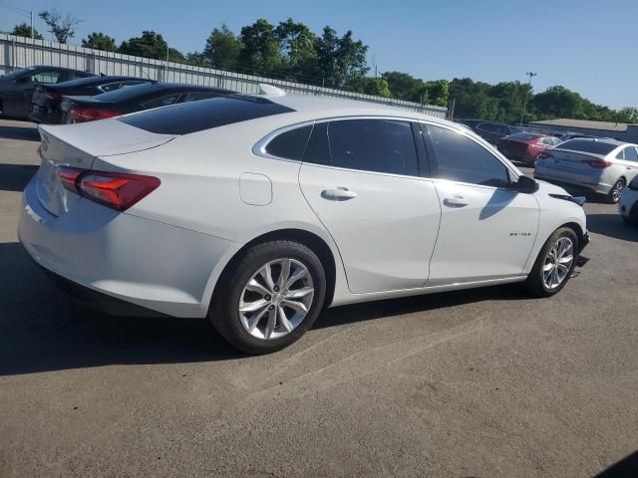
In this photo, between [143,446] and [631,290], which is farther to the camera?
[631,290]

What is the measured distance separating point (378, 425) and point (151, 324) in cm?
179

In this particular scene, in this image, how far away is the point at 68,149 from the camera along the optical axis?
3.46 meters

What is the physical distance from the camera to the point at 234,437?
2.89 metres

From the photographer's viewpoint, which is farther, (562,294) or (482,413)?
(562,294)

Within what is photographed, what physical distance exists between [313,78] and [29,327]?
49882 mm

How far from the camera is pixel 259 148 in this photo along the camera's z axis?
3637 mm

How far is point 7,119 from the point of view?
15781 millimetres

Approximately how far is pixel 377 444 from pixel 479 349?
1600 mm

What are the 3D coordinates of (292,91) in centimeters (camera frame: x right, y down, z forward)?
(-128, -715, 2869)

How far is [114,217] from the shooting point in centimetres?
314

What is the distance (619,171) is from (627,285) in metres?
8.25

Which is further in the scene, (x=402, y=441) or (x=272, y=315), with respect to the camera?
(x=272, y=315)

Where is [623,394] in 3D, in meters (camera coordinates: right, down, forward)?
(1.96, 1.00, 3.81)

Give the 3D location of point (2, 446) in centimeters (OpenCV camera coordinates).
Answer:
(-140, 92, 263)

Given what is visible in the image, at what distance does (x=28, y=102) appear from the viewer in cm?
1421

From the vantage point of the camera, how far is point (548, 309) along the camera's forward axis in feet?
17.5

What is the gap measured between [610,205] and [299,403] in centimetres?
1252

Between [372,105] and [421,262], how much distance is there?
4.17ft

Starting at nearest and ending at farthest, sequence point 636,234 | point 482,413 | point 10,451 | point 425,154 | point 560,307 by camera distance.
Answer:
point 10,451 < point 482,413 < point 425,154 < point 560,307 < point 636,234

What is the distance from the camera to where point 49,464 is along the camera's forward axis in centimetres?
256

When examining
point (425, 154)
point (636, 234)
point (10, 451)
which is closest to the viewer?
point (10, 451)

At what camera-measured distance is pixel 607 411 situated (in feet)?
11.7
